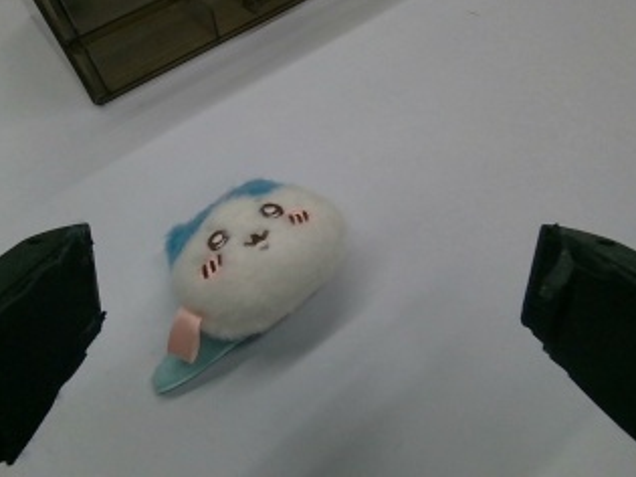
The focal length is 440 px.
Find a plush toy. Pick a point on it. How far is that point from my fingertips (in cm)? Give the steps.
Where the fingertips would meet: pixel (317, 242), depth ≈ 11.2 cm
Plush toy: pixel (253, 253), depth ≈ 14.2 cm
Ahead = object depth - fingertip depth = 14.2 - 11.2 = 3.0 cm
Right of the fingertips ≈ -1.8 cm
Down from the fingertips ≈ 0.4 cm
Distance = sqrt(ahead^2 + right^2 + down^2) = sqrt(3.0^2 + (-1.8)^2 + 0.4^2) = 3.5 cm
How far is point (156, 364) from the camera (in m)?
0.161
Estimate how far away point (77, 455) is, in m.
0.147
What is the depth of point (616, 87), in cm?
21.1
